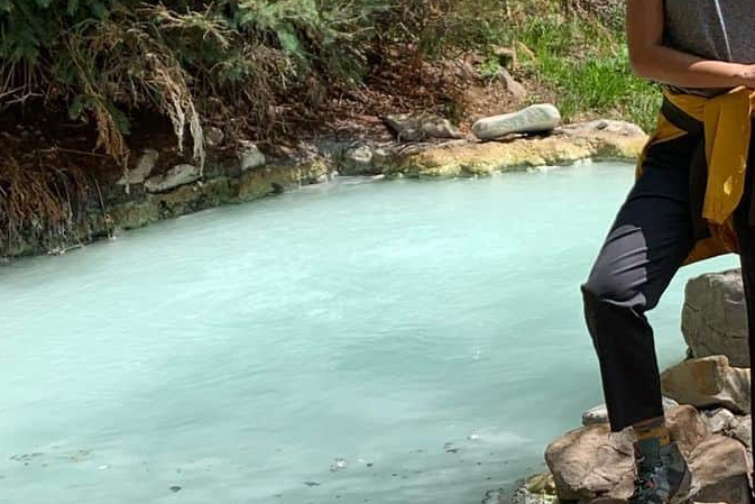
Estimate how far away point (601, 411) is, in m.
6.027
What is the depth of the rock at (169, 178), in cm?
1036.7
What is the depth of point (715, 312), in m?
6.883
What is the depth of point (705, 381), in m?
5.945
